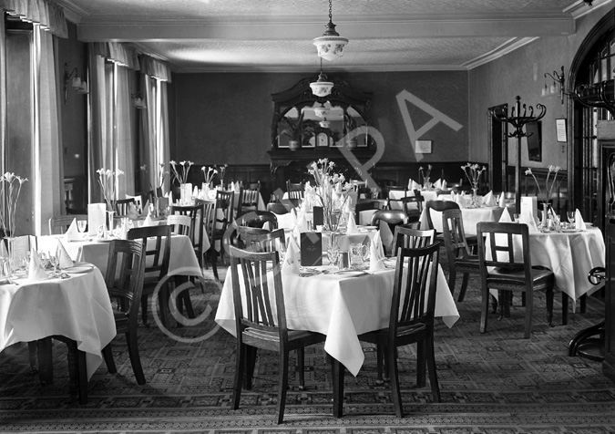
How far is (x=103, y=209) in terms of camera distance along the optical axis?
6949 mm

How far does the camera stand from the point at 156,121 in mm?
14688

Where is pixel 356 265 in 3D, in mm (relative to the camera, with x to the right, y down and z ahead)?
(324, 321, 4840)

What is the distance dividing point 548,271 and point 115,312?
3.78 m

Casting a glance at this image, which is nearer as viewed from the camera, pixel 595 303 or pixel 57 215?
pixel 595 303

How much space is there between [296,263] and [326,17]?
6469 mm

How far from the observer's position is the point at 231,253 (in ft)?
14.4

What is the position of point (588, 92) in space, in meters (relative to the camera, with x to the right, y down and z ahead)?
(2.11, -0.93, 5.52)

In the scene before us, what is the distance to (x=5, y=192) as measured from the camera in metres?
8.20

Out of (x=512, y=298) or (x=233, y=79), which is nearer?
(x=512, y=298)

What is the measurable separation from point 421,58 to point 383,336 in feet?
38.1

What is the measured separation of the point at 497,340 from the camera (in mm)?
6125

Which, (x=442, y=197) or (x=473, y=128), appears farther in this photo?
(x=473, y=128)

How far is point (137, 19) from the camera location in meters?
10.4

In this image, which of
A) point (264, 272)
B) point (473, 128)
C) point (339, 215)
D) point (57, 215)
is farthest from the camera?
point (473, 128)

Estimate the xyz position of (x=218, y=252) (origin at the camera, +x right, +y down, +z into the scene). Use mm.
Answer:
(-1308, 514, 10766)

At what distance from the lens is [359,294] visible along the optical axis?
442cm

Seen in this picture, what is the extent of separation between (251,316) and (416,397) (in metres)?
1.20

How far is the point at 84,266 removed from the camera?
500cm

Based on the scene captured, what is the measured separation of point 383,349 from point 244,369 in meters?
0.95

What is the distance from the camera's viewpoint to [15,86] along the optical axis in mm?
8430

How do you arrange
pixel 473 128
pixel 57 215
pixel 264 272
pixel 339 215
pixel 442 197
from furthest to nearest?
pixel 473 128 → pixel 442 197 → pixel 57 215 → pixel 339 215 → pixel 264 272

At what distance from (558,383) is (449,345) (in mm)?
1151
